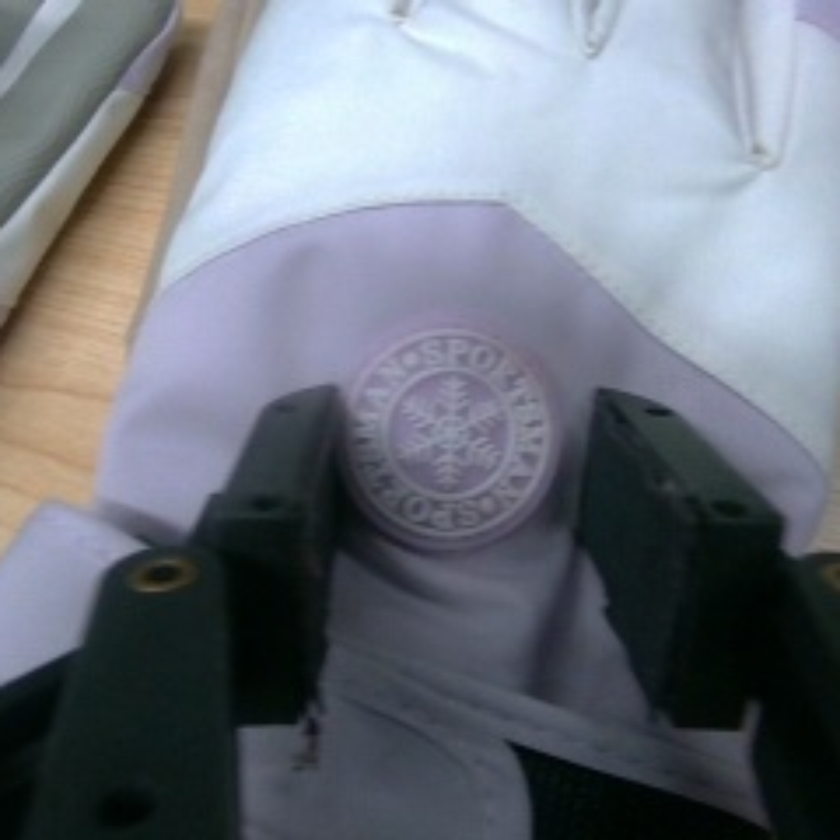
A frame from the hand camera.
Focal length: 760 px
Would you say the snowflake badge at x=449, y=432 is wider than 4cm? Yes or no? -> No.
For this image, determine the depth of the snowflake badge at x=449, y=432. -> 9.1cm.
